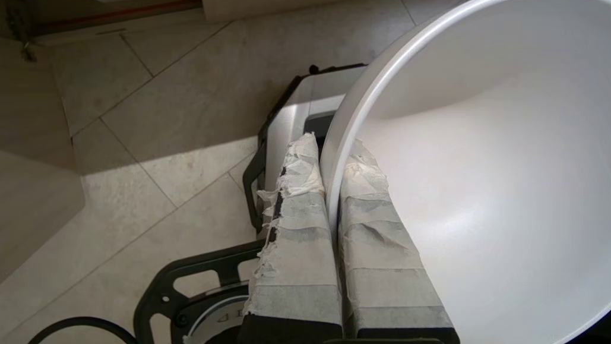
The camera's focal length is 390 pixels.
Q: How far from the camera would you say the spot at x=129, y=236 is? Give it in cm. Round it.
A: approx. 111 cm
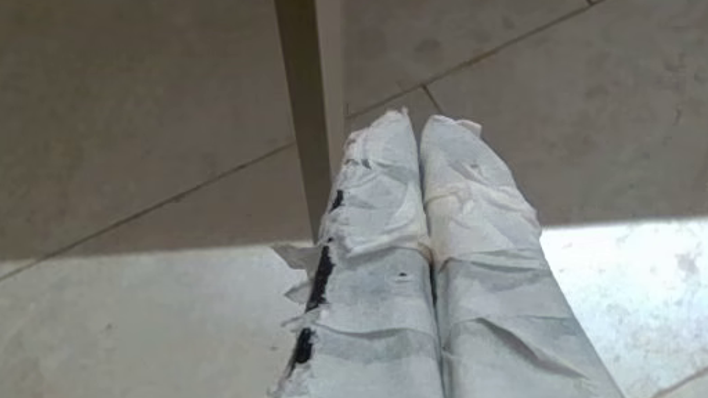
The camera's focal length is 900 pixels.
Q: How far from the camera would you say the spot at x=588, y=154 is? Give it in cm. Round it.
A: approx. 79 cm
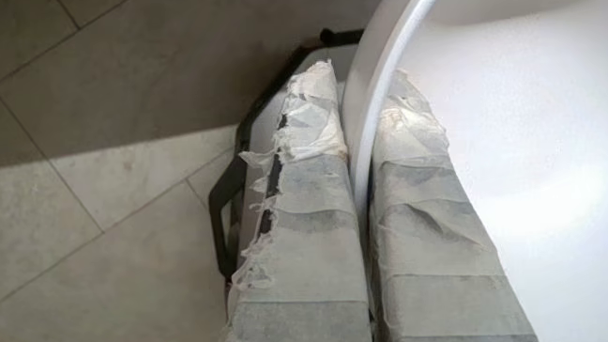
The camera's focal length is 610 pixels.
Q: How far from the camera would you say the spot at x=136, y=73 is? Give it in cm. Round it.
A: approx. 109 cm
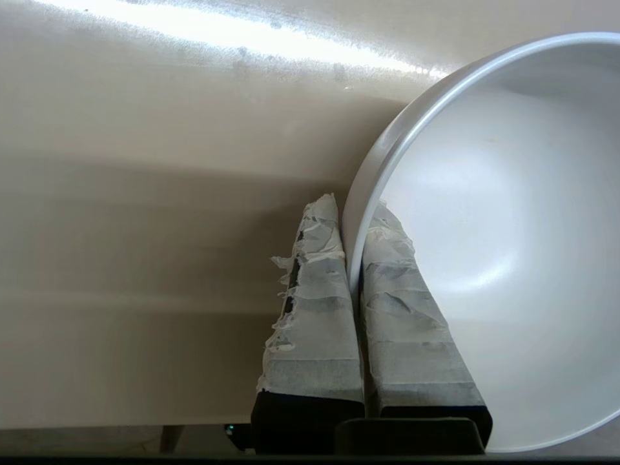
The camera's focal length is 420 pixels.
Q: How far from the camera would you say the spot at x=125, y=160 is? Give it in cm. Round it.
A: approx. 16 cm
